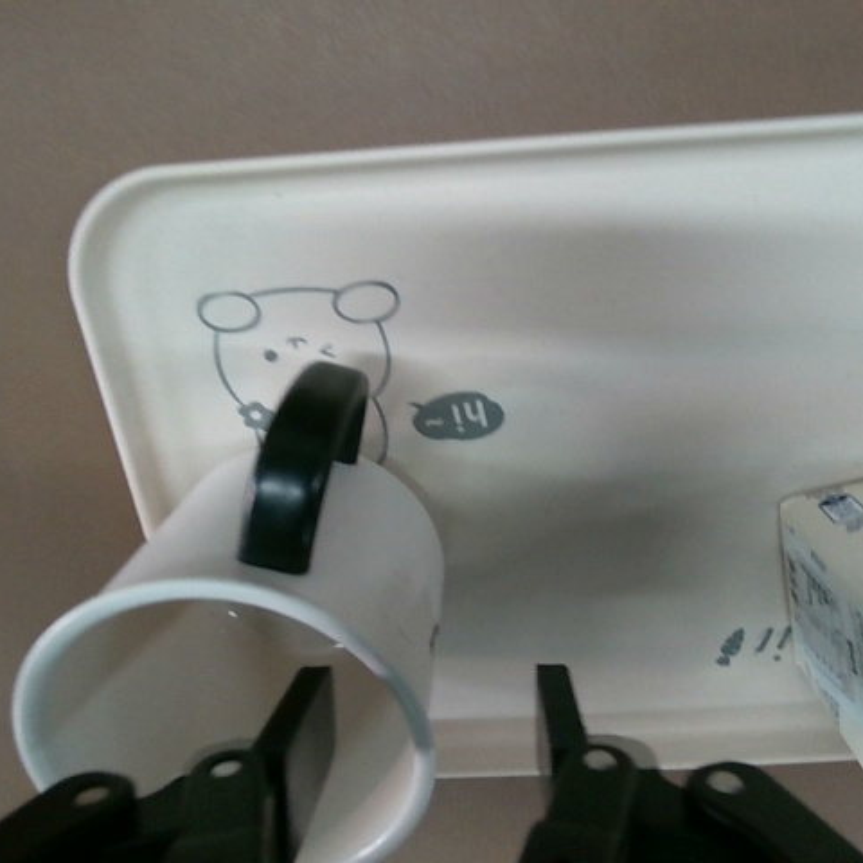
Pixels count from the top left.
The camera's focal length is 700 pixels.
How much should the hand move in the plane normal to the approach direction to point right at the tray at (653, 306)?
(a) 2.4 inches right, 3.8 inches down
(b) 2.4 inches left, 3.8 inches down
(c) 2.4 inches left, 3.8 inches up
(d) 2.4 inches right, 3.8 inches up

(d)

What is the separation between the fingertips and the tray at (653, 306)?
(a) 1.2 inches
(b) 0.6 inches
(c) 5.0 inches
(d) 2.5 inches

(c)

